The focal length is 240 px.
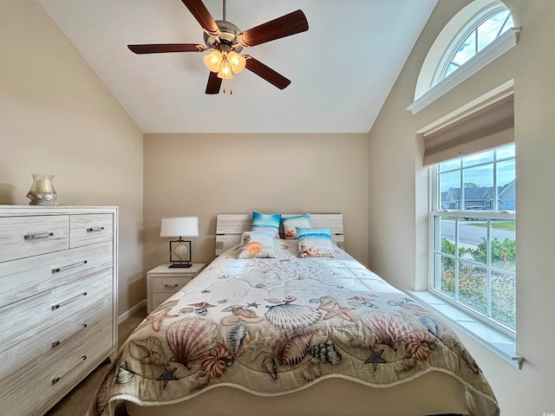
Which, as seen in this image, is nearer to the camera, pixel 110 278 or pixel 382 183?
pixel 110 278

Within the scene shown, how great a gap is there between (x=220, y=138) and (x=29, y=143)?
1833mm

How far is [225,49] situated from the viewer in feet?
5.08

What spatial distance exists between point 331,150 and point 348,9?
1.54 metres

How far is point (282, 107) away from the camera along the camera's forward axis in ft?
9.05

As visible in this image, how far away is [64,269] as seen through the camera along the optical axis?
1501mm

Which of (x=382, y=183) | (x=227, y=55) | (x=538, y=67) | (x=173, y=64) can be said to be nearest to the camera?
(x=538, y=67)

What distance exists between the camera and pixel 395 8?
1863mm

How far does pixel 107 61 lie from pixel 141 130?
97 centimetres

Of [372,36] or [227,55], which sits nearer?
[227,55]

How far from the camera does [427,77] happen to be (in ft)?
6.84

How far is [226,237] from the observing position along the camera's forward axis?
121 inches

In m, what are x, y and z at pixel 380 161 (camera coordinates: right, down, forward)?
(1.24, -0.56, 2.85)

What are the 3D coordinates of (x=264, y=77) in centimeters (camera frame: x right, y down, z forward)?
(-10, -101, 182)

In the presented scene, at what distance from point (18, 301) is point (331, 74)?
286 centimetres

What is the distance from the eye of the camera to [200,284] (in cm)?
157

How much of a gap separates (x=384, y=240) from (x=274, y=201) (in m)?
1.43

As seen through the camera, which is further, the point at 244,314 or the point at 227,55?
the point at 227,55

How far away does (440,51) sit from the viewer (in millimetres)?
1960

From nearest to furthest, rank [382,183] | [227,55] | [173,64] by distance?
[227,55] < [173,64] < [382,183]

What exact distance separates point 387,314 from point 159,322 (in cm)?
107

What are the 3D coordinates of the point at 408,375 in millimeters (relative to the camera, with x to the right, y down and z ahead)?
(554, 713, 1003)

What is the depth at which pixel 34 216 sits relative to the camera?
132cm
